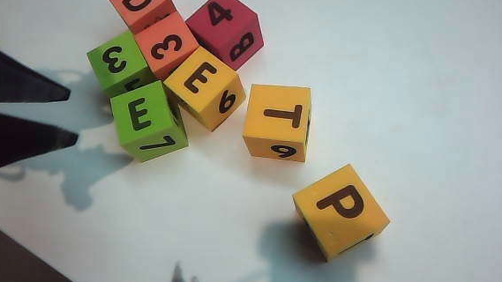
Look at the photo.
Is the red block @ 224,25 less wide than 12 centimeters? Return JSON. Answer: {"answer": true}
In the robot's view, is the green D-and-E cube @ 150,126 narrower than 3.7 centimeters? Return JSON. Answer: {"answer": false}
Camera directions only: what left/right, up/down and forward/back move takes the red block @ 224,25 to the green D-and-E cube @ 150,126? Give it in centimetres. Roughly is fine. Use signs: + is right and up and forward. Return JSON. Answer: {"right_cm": -7, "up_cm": -10, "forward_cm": -2}
